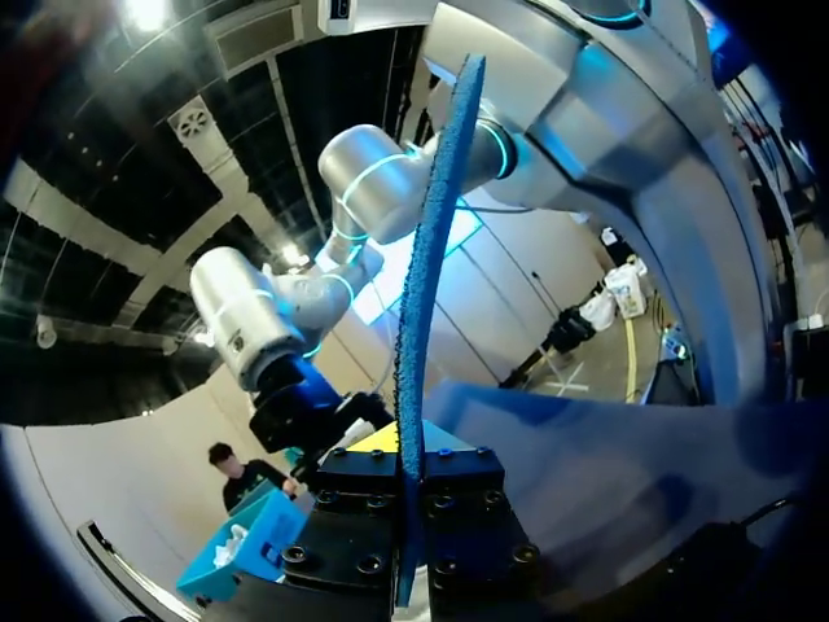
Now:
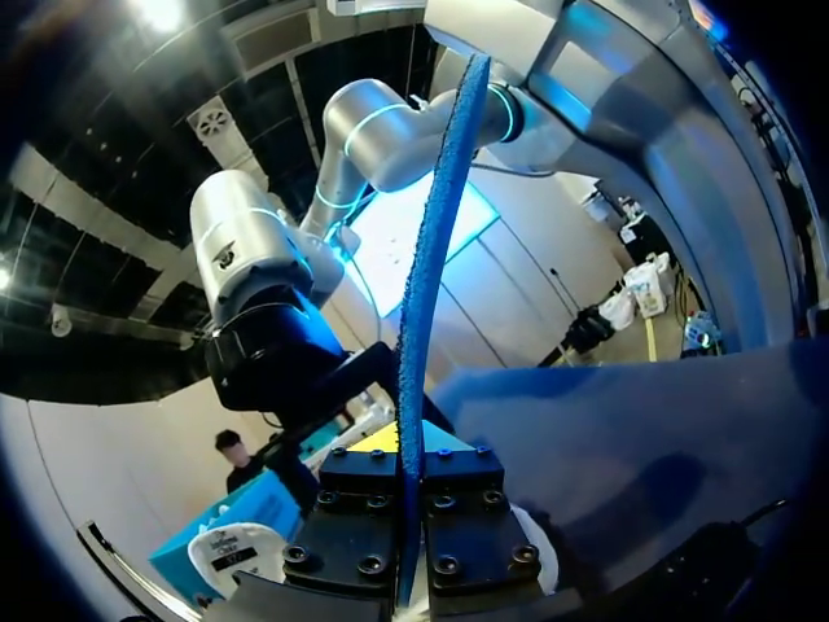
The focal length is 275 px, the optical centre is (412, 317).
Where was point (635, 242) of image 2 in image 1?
[616, 245]
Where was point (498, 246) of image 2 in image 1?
[481, 254]
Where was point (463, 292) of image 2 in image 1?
[447, 299]
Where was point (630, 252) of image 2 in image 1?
[611, 253]
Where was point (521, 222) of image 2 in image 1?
[504, 227]
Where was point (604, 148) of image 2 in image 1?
[594, 191]
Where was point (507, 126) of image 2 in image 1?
[500, 165]
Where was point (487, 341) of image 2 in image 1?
[470, 344]
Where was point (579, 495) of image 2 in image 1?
[553, 516]
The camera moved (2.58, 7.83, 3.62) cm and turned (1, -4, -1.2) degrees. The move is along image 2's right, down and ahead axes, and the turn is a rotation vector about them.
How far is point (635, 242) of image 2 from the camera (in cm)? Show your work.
Match in image 1: (616, 245)
Lens distortion: too large to triangulate
Depth ~ 165.1 cm
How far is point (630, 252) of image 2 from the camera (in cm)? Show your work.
Match in image 1: (611, 253)
Lens distortion: too large to triangulate
Depth ~ 175.7 cm
